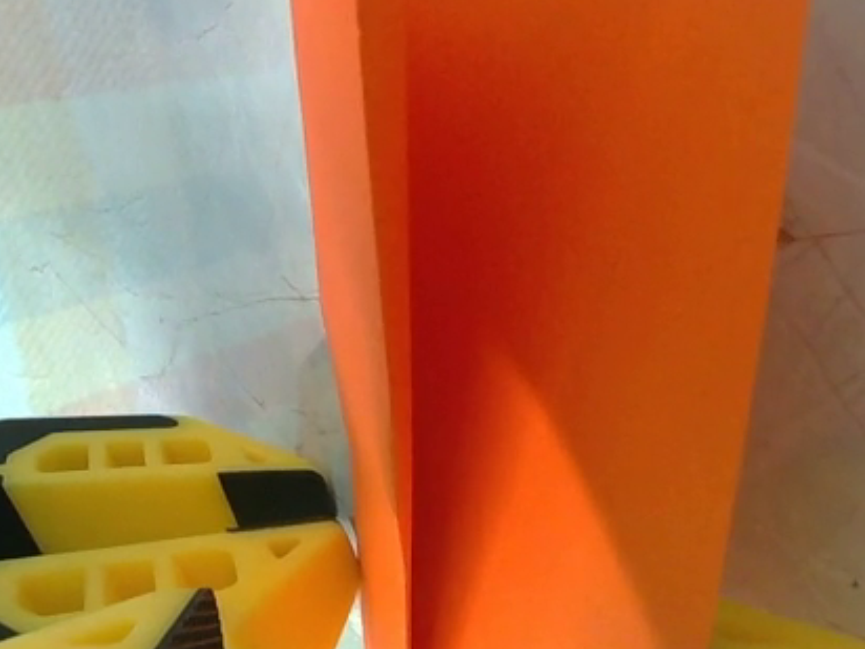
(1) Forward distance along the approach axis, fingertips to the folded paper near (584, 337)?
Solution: 11 millimeters
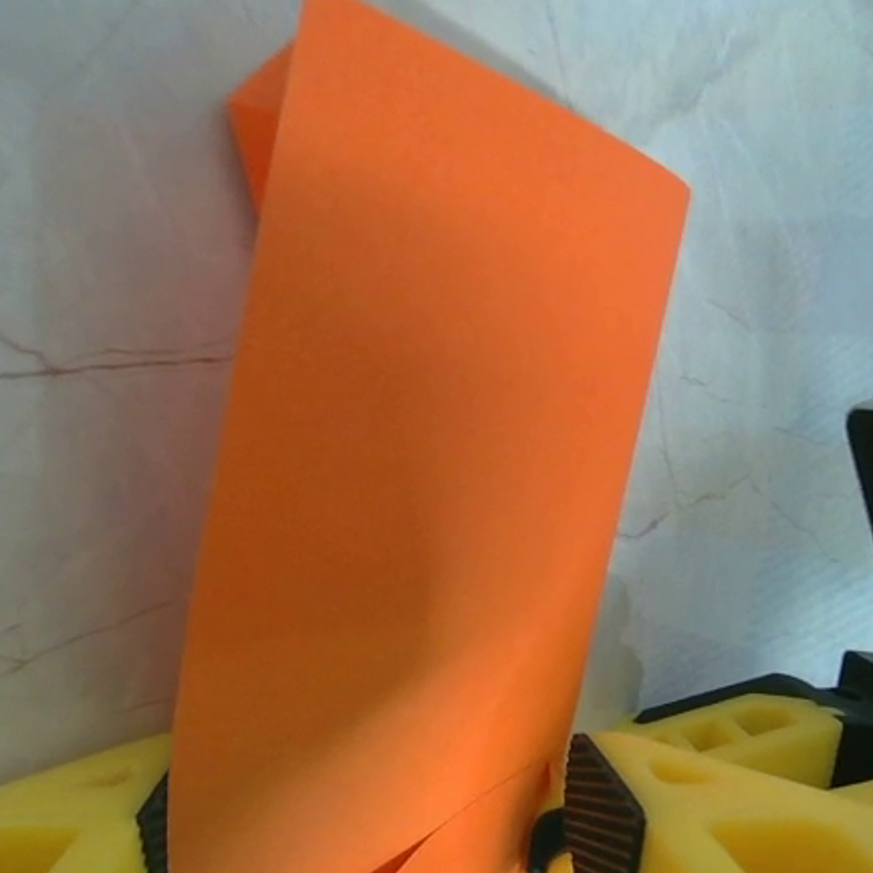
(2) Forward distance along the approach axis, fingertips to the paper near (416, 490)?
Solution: 17 millimeters
